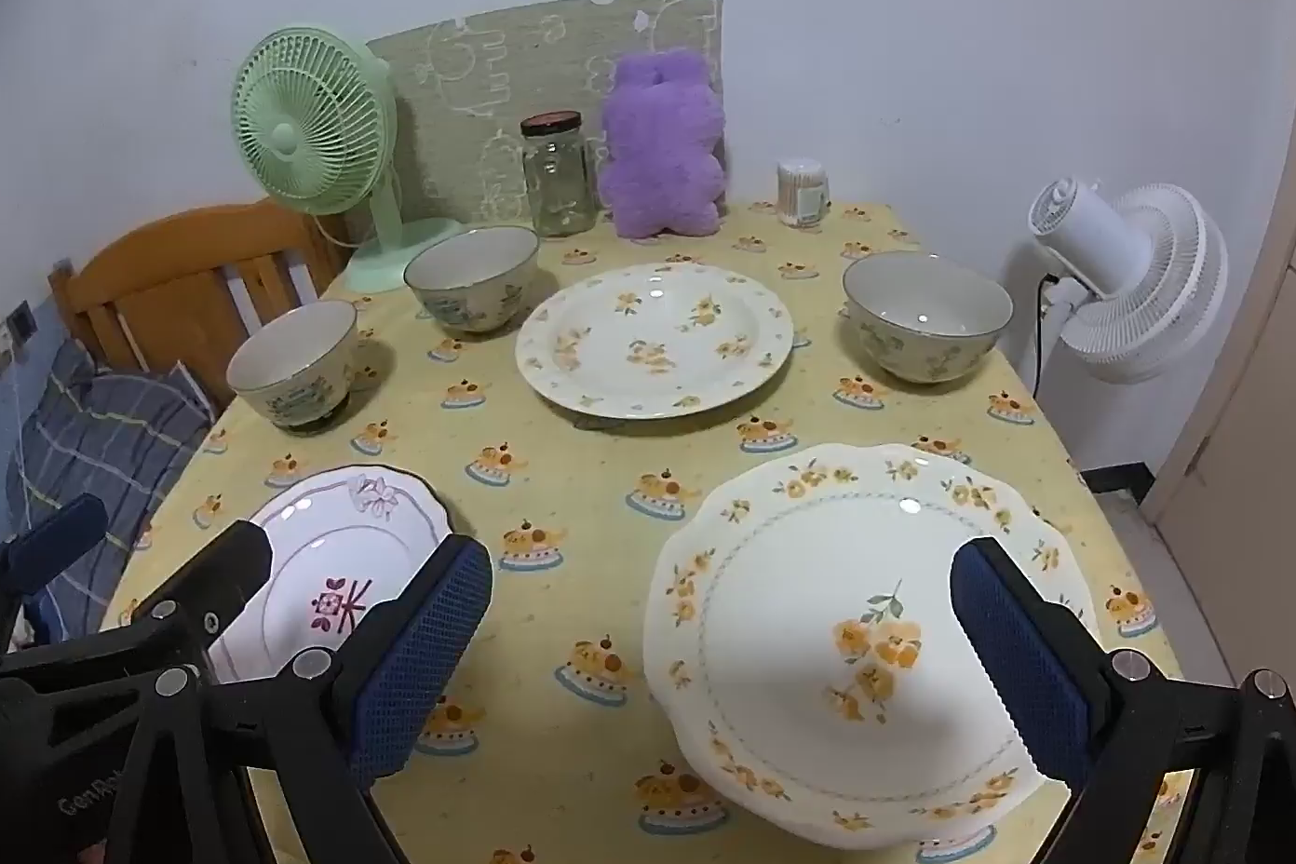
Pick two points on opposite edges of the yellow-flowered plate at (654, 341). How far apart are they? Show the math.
True size ≈ 20.1 cm
Edge pixels: (520, 369), (788, 313)
Apparent size = √((788 - 520)² + (369 - 313)²) = 274 px
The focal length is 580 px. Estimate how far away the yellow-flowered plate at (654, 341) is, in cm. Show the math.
Depth = focal length × true size / apparent size = 580 × 20.1 / 274 = 42.5 cm
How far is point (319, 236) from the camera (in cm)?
65.6
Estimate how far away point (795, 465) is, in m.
0.307
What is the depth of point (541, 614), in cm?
26.8
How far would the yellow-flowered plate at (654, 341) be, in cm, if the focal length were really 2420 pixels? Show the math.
Depth = focal length × true size / apparent size = 2420 × 20.1 / 274 = 177.5 cm
